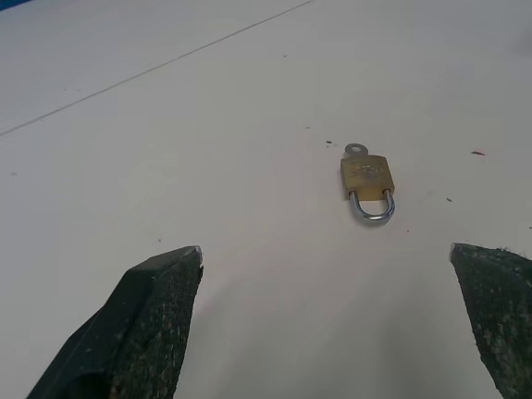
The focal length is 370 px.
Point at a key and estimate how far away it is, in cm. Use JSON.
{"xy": [355, 149], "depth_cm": 18.8}
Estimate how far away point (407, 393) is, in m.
0.11
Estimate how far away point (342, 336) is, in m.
0.13
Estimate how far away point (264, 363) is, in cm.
11.9
